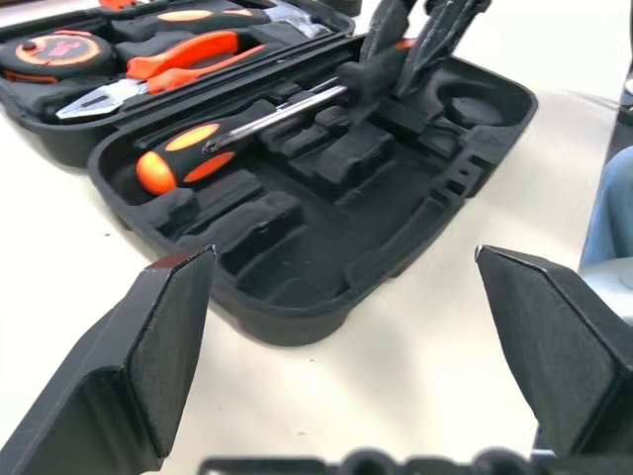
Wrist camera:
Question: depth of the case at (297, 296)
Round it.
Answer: 16 cm

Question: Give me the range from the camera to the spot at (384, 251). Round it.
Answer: 15 cm

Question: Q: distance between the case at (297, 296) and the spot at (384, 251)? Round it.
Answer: 4 cm

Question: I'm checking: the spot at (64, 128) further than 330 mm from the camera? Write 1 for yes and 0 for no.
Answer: 0

